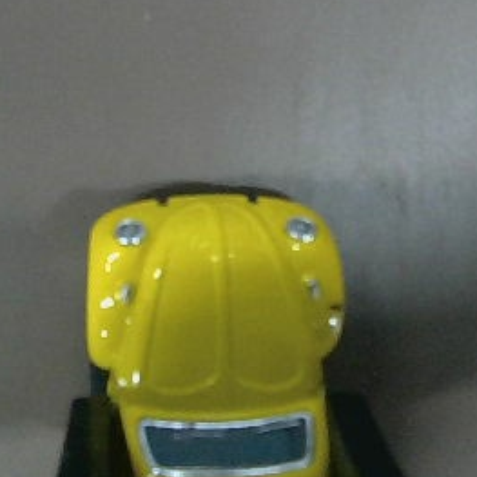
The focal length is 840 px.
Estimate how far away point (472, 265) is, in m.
0.18
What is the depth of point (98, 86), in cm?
16.9
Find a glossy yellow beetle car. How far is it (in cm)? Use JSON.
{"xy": [214, 289], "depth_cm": 14.7}
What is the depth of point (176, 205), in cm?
15.7
